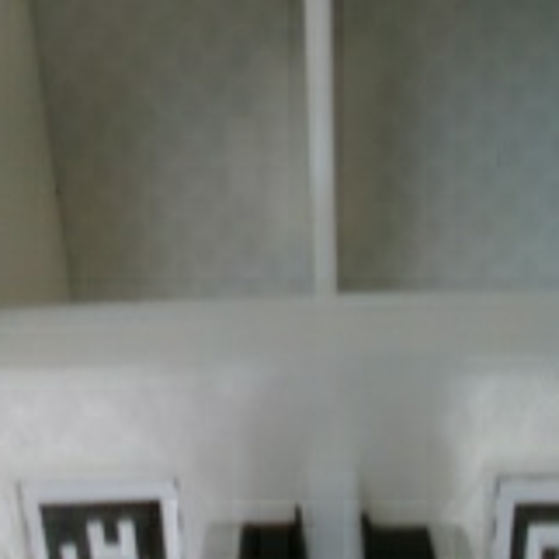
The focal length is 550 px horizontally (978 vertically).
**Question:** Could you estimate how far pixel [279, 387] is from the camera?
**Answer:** Approximately 69 mm

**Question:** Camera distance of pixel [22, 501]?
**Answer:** Approximately 74 mm

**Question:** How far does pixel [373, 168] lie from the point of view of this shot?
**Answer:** Approximately 128 mm

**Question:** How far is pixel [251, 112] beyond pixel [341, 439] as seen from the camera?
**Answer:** Approximately 58 mm

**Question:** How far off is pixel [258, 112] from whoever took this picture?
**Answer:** Approximately 128 mm

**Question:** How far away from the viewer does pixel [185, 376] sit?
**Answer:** Approximately 69 mm

